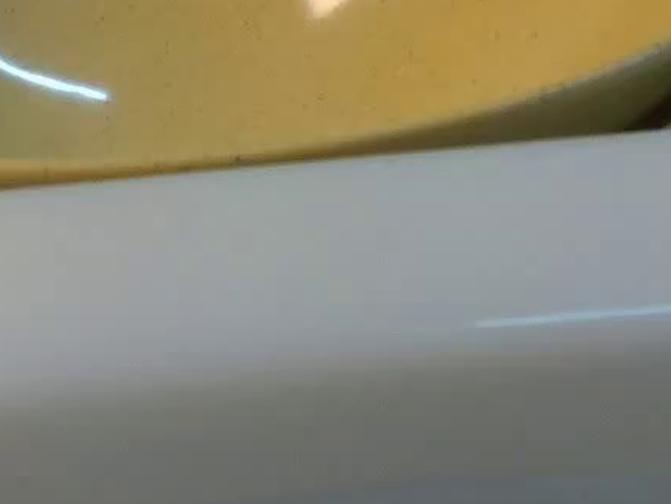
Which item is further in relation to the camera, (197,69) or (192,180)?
(197,69)

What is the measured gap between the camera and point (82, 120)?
320 mm

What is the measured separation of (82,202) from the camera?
12.9 centimetres

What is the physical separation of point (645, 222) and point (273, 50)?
214 mm

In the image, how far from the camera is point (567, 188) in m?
0.13

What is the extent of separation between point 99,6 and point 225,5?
0.03 meters

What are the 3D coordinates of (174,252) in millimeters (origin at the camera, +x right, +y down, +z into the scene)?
(-14, 0, 124)

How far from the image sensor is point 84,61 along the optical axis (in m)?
0.33

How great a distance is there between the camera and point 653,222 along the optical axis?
0.13 m

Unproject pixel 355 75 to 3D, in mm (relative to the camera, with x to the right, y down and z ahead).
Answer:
(5, -41, 324)

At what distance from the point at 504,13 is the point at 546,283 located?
19.9cm

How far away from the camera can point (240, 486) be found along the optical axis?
0.387 feet

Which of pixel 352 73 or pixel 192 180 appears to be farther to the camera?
pixel 352 73

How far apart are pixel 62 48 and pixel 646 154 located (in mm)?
218

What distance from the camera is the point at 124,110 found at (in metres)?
0.32

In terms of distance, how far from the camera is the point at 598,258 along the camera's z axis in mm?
124

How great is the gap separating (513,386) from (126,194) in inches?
1.59

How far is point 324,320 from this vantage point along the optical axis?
117 millimetres

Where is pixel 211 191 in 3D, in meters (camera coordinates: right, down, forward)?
(-0.012, -0.006, 0.131)
